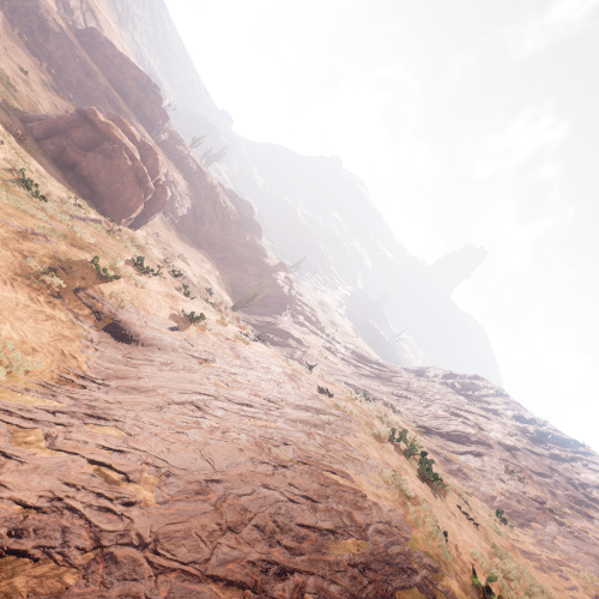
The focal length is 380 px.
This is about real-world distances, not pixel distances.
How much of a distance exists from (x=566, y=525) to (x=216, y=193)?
5736 cm

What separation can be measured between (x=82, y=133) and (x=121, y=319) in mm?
19876

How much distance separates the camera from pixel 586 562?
544 inches

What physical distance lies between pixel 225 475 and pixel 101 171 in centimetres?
2430

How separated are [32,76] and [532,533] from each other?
50315mm

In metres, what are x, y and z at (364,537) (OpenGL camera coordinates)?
(0.94, -3.39, -5.18)

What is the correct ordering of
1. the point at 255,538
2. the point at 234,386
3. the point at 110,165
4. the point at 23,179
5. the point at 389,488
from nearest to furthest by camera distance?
the point at 255,538
the point at 389,488
the point at 234,386
the point at 23,179
the point at 110,165

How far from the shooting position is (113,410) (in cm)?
612

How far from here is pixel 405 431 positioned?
10.6 meters

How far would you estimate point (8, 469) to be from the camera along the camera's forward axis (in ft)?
13.8

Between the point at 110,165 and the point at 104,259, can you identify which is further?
the point at 110,165

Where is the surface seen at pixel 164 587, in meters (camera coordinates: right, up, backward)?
(-1.29, -2.78, -3.61)

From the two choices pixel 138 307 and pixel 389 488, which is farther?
pixel 138 307

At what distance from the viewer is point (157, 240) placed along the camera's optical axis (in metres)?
39.8

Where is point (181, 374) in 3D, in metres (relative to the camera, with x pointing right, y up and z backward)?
(-2.63, -1.72, -8.75)

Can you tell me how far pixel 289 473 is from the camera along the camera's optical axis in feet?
19.5

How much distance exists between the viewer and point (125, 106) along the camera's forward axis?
161ft

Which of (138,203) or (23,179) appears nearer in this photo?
(23,179)

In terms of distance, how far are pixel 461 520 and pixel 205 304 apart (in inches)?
544

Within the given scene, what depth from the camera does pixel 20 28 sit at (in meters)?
40.2

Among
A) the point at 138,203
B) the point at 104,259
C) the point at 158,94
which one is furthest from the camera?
the point at 158,94

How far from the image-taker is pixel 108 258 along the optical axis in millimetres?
12596

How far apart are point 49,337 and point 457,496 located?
39.3 ft
